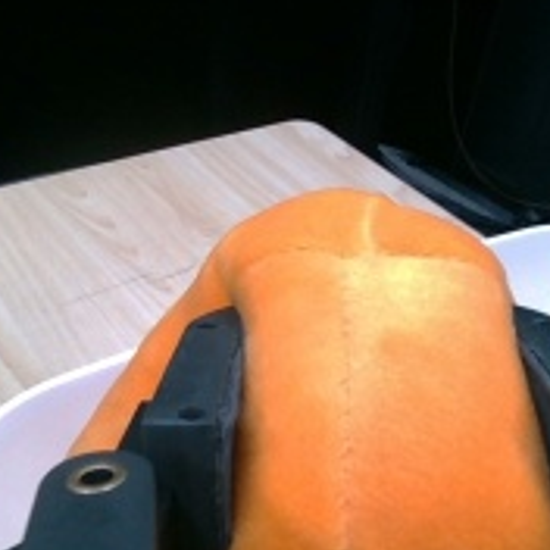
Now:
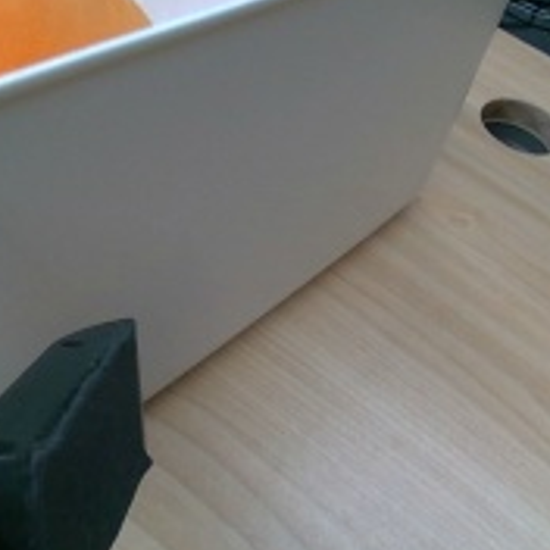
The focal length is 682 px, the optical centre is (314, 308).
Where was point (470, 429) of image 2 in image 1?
out of view
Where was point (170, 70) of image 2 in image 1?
out of view
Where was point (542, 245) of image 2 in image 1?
out of view
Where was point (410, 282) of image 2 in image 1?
out of view
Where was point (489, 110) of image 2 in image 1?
out of view
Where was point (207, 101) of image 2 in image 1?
out of view
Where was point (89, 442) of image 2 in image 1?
on the gripper
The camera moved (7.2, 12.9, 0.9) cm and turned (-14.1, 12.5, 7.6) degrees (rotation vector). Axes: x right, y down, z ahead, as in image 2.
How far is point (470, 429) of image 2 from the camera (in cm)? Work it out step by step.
Same point in image 1: out of view, so can't triangulate
Depth by eye: about 25.7 cm
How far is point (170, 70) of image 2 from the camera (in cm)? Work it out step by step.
Same point in image 1: out of view, so can't triangulate
Depth by eye: about 12.5 cm
